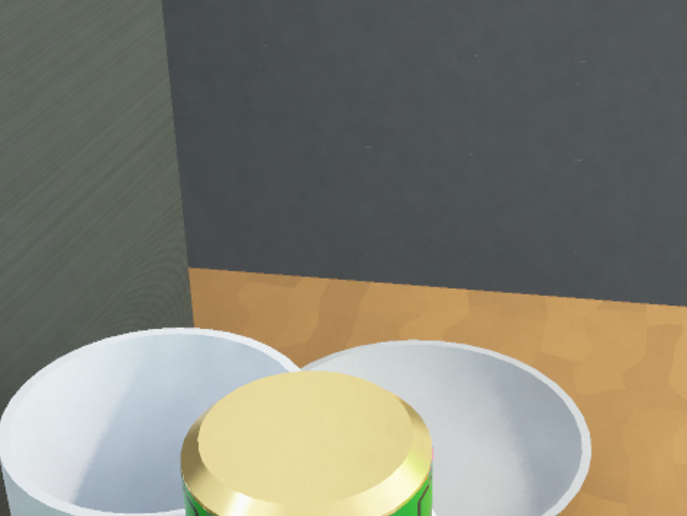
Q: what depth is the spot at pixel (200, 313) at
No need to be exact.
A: About 0.57 metres.
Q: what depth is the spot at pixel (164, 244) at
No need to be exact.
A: About 0.51 metres.
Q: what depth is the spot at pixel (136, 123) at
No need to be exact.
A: About 0.47 metres.
